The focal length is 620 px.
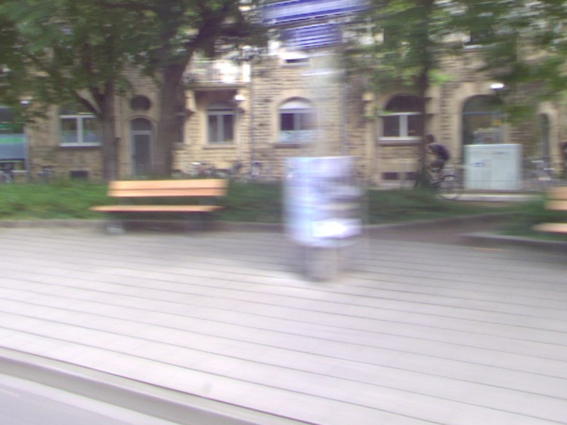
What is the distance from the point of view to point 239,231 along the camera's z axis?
9.95m

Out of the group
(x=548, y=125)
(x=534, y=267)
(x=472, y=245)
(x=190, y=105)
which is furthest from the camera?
(x=190, y=105)

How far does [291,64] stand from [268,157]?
14.1 ft

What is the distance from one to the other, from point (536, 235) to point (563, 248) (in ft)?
1.81

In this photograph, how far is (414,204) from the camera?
10284mm

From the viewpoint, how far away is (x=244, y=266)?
7462 millimetres

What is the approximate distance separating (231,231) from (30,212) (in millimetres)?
4177

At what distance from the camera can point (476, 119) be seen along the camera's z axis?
31.1 meters

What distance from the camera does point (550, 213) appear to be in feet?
26.6

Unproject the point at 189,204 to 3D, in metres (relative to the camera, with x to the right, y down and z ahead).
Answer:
(-1.59, -0.14, 10.59)

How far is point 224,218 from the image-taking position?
10.4 metres

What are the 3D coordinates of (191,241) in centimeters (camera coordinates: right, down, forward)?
(-136, 40, 935)

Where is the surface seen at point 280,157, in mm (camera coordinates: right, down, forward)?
(-155, -2447, 28803)

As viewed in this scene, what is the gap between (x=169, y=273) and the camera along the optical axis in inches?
283

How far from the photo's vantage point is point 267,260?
25.2 feet

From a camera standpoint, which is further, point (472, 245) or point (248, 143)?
point (248, 143)

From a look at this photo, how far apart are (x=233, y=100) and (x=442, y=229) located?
2043 cm

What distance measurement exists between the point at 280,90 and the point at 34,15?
18.9 metres

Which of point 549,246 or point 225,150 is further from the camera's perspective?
point 225,150

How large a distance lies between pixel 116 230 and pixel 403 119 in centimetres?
1907

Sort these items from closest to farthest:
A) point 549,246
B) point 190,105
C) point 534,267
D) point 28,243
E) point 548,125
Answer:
point 534,267 → point 549,246 → point 28,243 → point 548,125 → point 190,105

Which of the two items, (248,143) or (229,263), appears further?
(248,143)

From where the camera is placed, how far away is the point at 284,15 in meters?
6.26
